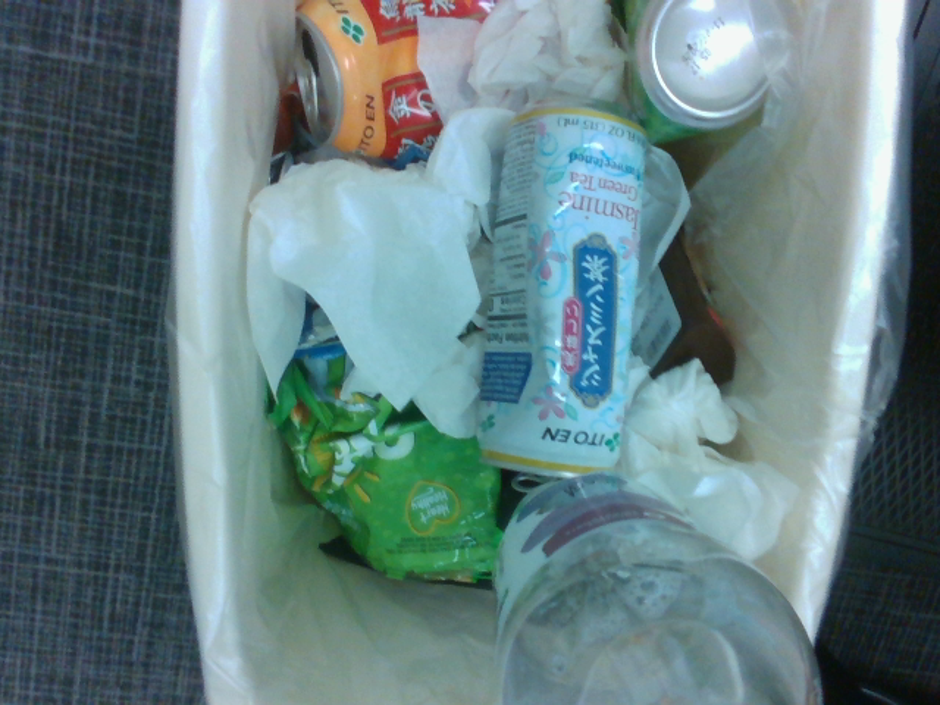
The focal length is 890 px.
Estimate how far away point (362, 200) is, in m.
0.306
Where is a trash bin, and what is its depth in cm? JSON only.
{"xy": [221, 441], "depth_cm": 27.3}
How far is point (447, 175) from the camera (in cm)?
34.2
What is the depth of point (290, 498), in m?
0.414
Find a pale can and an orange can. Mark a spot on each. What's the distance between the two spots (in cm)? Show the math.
Pale can: at (566, 293), depth ≈ 32.8 cm
Orange can: at (357, 81), depth ≈ 34.6 cm
Offset across the image ≈ 11.4 cm
Depth offset = 34.6 - 32.8 = 1.8 cm
Distance = √(offset across the image² + depth offset²) = √(11.4² + 1.8²) = 11.5 cm
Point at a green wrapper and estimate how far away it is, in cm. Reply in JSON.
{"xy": [409, 498], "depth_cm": 38.3}
